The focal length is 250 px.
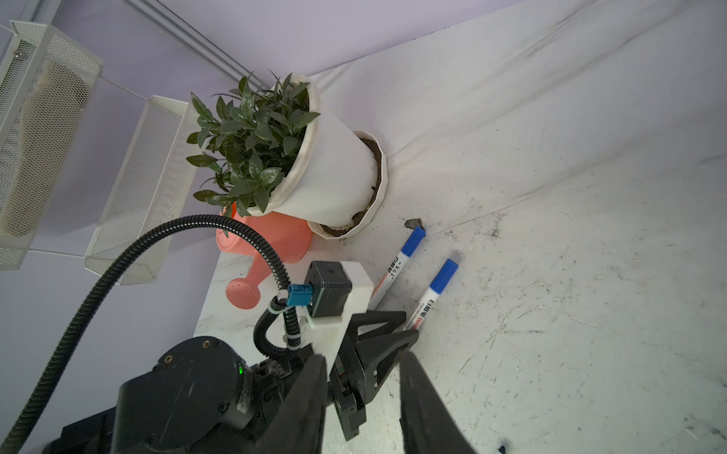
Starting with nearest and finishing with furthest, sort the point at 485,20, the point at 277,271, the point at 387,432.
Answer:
the point at 277,271 < the point at 387,432 < the point at 485,20

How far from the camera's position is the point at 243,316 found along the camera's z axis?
1.668ft

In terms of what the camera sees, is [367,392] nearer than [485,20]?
Yes

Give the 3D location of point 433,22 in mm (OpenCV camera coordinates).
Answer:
(106, -264, 361)

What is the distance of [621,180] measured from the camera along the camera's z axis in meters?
0.206

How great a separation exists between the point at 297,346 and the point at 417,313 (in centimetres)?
13.4

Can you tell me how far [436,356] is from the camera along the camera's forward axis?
0.860ft

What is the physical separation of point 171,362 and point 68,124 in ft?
1.440

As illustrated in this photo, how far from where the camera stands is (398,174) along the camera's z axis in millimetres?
349

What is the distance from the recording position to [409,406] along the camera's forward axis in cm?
7.3

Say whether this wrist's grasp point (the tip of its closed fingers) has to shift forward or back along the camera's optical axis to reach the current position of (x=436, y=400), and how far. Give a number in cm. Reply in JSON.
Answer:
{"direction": "back", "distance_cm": 2.4}

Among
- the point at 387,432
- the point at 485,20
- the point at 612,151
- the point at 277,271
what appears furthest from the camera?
the point at 485,20

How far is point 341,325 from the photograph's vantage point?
19.1 centimetres

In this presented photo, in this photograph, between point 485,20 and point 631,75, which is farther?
point 485,20

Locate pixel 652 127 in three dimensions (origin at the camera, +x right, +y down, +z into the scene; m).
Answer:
(0.234, -0.070, 0.202)

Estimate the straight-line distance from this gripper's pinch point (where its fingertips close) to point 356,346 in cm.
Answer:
14.9

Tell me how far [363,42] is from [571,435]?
1.720 feet

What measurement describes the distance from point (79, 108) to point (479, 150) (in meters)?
0.583

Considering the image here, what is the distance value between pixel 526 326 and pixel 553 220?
0.299 ft

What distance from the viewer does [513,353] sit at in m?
0.223

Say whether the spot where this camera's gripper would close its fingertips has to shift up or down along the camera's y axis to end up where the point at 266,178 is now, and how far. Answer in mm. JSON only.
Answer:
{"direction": "up", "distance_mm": 88}

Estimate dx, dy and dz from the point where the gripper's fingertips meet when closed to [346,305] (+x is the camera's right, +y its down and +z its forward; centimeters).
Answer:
(-1.0, 0.6, 9.2)

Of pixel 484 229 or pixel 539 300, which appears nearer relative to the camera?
pixel 539 300

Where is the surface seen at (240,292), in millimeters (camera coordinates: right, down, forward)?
(-144, 80, 309)

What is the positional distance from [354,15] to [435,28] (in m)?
0.127

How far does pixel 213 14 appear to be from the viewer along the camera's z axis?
19.58 inches

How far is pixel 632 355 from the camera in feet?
0.592
